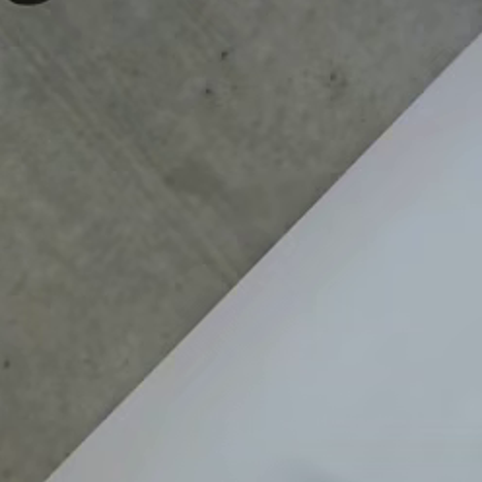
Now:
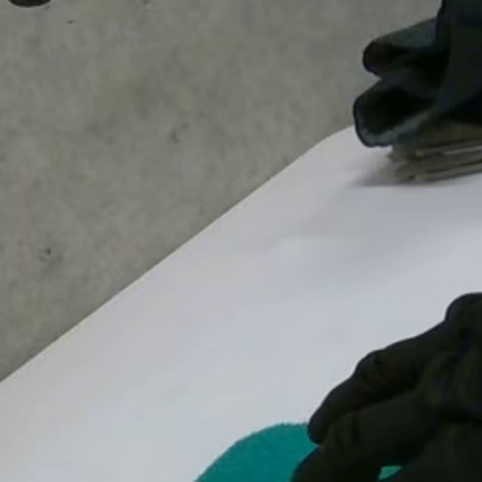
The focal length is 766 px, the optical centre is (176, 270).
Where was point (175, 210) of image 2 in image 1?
[453, 14]
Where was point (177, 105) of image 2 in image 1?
out of view
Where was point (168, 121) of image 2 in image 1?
out of view
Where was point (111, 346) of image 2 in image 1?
[419, 149]
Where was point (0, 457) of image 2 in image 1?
[337, 258]
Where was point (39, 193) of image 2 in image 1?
[315, 21]
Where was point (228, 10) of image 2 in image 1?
out of view
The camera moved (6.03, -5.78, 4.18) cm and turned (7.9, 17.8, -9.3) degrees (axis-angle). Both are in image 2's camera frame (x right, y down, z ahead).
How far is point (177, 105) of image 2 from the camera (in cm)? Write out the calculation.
Match in image 1: out of view, so can't triangulate
Depth by eye ≈ 84.8 cm
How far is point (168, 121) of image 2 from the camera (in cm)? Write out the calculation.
Match in image 1: out of view, so can't triangulate
Depth by eye ≈ 84.0 cm
